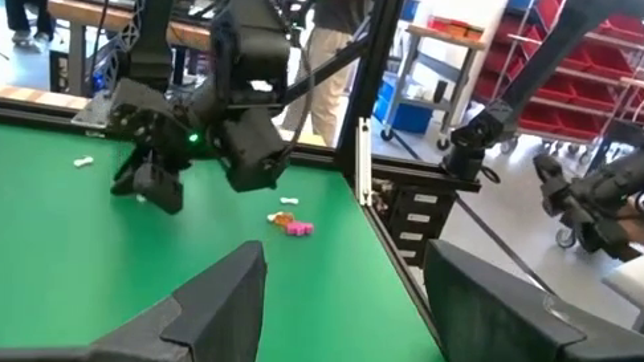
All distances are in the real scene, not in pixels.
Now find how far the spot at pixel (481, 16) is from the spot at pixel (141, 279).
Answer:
Approximately 436.8 centimetres.
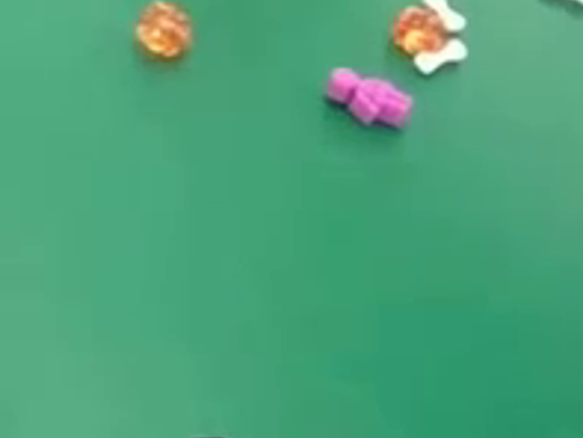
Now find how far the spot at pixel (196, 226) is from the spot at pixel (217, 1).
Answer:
Approximately 14.5 centimetres.
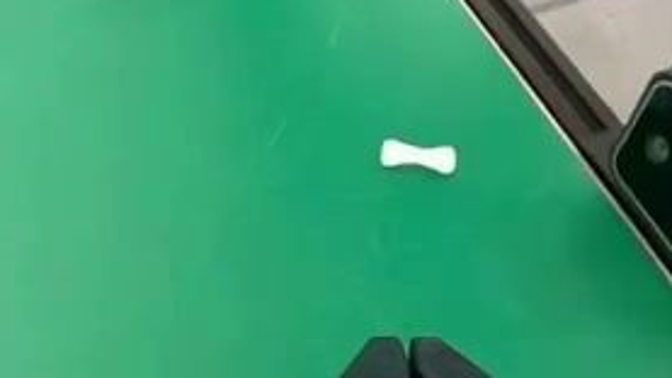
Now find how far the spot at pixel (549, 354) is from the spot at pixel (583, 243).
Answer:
Approximately 4.4 centimetres.
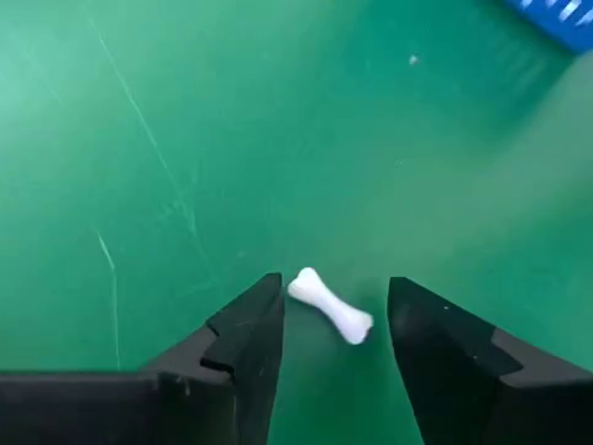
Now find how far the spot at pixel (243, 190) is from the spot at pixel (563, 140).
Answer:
Approximately 12.7 centimetres.
